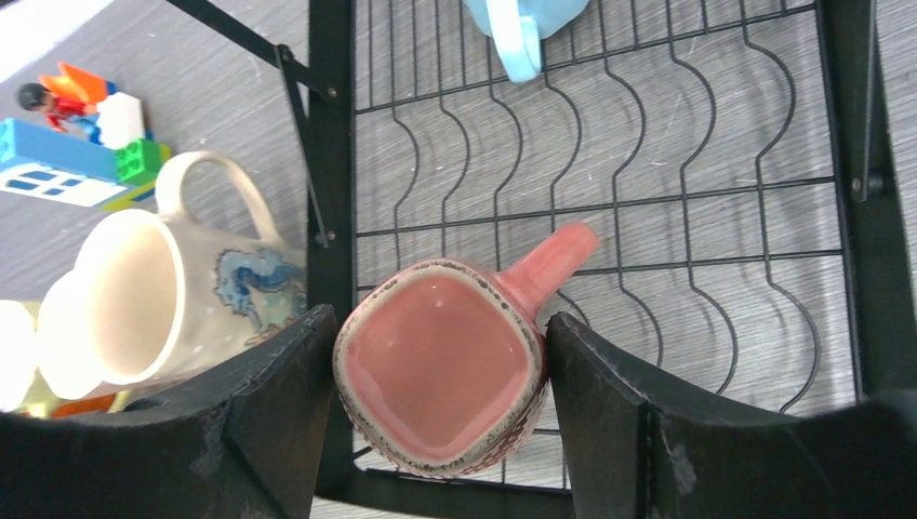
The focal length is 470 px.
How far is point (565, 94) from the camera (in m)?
0.297
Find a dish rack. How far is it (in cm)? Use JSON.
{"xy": [692, 134], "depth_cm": 27.1}
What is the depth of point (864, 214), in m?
0.203
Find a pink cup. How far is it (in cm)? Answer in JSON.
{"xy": [440, 375], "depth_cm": 12.1}
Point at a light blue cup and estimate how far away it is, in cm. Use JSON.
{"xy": [517, 22], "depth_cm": 22.9}
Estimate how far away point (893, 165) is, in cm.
18.2
